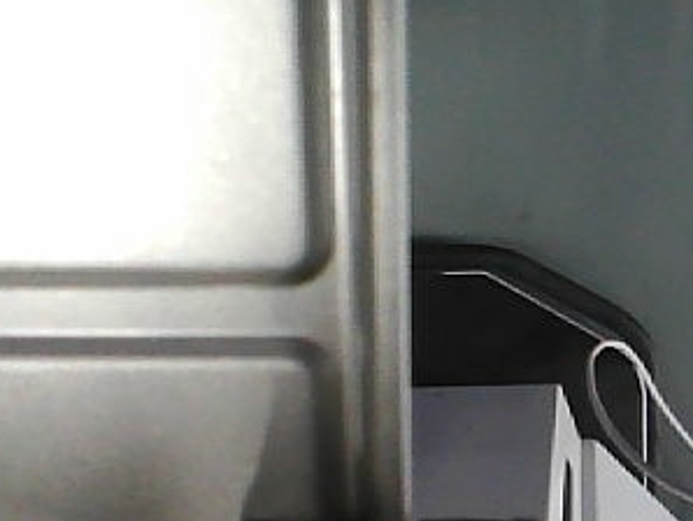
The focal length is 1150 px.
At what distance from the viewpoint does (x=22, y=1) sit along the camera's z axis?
121mm

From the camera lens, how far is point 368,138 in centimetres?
11.9

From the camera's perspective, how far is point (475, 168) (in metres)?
0.93

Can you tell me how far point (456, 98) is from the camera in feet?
3.07

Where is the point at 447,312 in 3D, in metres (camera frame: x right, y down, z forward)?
(0.085, 0.044, 0.956)

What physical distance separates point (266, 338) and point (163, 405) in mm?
15

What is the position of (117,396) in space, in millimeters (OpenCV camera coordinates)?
(-26, 16, 131)

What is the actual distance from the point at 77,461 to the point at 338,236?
4.2 centimetres

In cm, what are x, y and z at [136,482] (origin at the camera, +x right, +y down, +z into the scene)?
(-2.4, 2.6, 13.3)

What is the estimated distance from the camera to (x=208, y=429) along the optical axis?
5.10 inches

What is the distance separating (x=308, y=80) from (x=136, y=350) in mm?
36

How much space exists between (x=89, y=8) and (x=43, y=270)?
30 mm

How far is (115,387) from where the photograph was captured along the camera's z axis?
0.429 feet

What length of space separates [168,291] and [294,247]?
16 mm

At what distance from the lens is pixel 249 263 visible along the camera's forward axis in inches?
4.91

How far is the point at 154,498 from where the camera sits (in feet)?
0.44

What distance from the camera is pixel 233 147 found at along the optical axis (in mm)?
122
